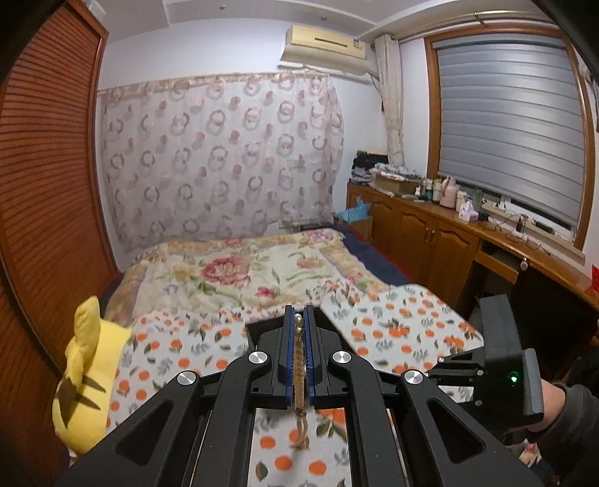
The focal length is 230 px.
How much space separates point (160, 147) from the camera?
1565 millimetres

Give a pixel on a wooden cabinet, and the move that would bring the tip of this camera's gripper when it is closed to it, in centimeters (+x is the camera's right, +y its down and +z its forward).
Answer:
(430, 240), offset (94.1, -14.3, 133.4)

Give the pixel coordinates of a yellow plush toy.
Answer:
[87,371]

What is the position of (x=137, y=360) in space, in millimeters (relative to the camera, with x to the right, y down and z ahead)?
(-284, 184, 300)

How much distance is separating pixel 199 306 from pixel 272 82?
1963mm

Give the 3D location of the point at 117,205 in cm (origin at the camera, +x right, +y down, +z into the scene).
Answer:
(-166.2, -45.6, 158.7)

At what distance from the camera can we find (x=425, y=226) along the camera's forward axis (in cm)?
149.3

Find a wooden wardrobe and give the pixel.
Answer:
(40, 187)

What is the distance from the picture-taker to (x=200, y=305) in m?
0.875

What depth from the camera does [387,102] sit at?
1.802 meters

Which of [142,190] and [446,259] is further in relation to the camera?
[142,190]

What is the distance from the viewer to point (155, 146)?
1542 mm

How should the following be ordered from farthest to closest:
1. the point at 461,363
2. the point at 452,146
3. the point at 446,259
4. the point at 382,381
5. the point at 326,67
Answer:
1. the point at 326,67
2. the point at 452,146
3. the point at 446,259
4. the point at 461,363
5. the point at 382,381

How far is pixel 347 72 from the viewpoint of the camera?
179.1 cm

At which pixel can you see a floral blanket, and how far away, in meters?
(239,273), 1.126 meters

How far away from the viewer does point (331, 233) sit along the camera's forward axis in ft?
5.209

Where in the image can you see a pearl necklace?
[299,359]

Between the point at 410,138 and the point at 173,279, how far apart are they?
7.534 ft

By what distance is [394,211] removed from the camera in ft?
5.834

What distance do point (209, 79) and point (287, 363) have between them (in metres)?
2.238

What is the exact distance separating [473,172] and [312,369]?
2065mm

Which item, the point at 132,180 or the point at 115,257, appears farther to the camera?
the point at 115,257
